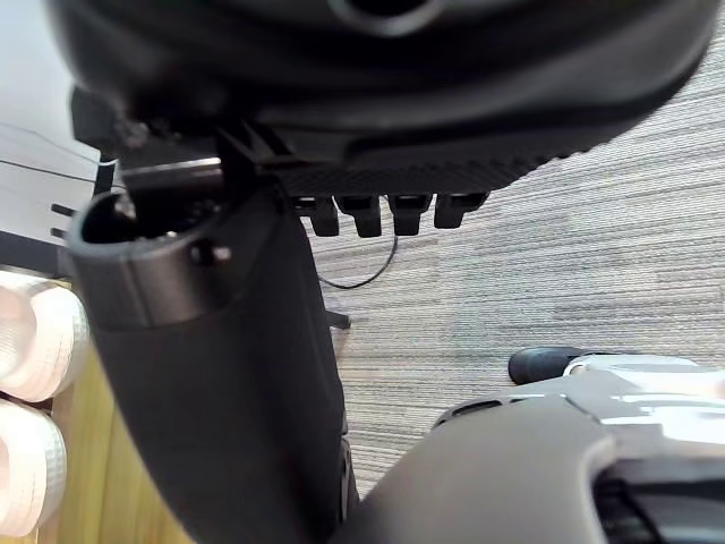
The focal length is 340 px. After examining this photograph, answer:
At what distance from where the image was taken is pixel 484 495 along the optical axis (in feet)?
0.220

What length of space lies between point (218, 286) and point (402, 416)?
616mm

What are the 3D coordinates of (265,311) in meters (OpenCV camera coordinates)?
(-0.015, 0.005, 0.051)

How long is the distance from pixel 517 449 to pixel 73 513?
14.75 inches

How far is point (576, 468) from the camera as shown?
6.7 centimetres

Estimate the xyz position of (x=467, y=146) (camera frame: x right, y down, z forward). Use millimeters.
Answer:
(16, -21, 54)

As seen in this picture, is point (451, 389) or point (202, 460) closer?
point (202, 460)

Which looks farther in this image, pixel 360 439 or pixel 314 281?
pixel 360 439

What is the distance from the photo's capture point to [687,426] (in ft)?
0.271

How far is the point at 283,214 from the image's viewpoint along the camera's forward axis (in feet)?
0.187

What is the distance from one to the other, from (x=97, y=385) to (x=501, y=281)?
21.35 inches

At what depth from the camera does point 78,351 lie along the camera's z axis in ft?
0.814

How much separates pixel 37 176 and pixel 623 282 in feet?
4.622

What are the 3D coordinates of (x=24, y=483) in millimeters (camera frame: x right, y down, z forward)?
(-227, 135, 219)

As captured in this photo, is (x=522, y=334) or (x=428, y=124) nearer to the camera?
(x=428, y=124)

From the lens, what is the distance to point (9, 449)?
225 mm

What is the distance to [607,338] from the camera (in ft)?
1.642

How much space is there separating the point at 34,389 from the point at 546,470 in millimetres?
319

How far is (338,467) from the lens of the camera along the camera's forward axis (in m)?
0.071

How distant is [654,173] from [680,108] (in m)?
0.116

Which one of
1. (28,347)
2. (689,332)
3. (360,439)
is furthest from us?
(360,439)

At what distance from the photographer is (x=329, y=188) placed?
0.226 ft

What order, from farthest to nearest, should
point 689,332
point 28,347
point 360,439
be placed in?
point 360,439, point 689,332, point 28,347
